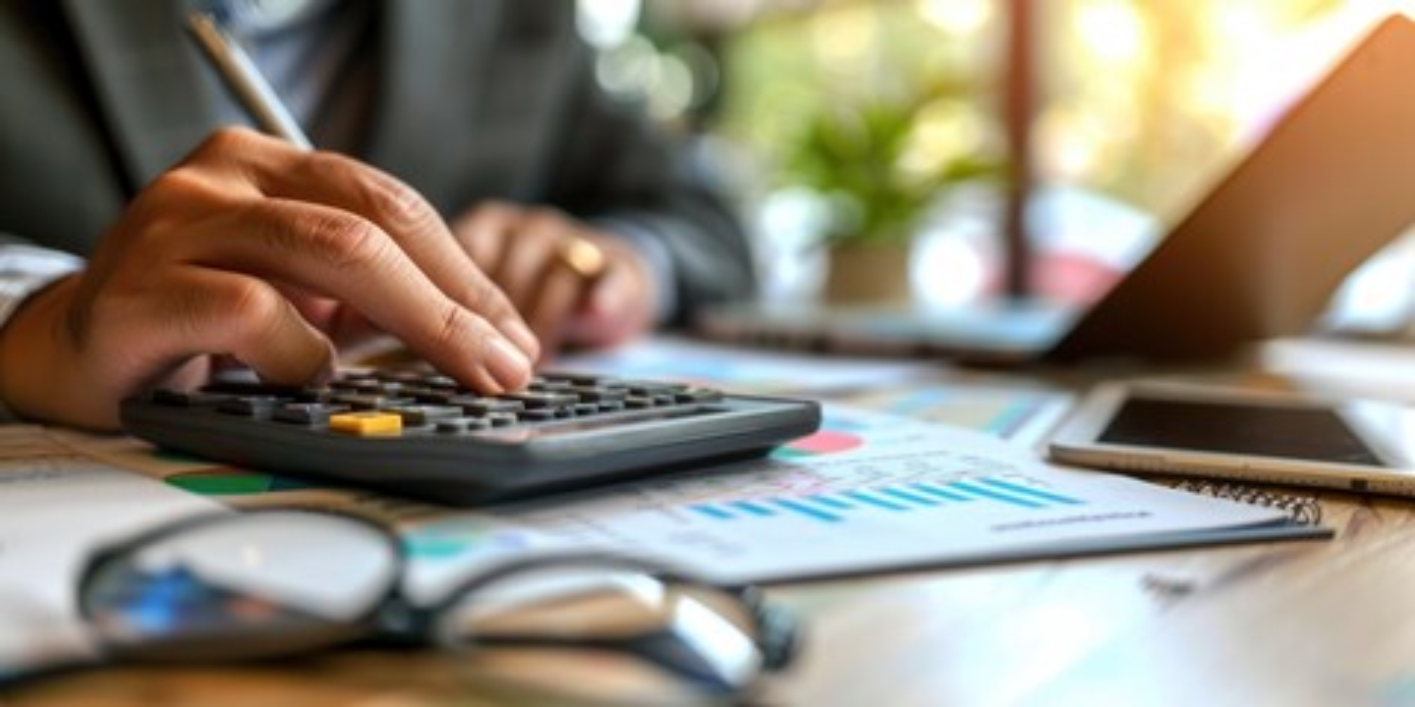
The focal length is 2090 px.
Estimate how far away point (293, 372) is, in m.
0.551
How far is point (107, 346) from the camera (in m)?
0.553
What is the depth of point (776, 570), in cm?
41.8
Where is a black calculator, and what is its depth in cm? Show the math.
Pixel: (470, 428)
Edge pixels: (128, 428), (812, 428)
Span in pixels = 812 − 128 = 684 px
Real span ≈ 16.0 cm
Distance from the camera = focal length × real span / span in pixels = 2090 × 16.0 / 684 = 48.9 cm
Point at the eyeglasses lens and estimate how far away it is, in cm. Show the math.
Pixel: (240, 587)
Edge pixels: (86, 611), (396, 564)
Span in pixels = √((396 − 86)² + (611 − 564)²) = 314 px
Real span ≈ 5.8 cm
Distance from the camera = focal length × real span / span in pixels = 2090 × 5.8 / 314 = 38.6 cm
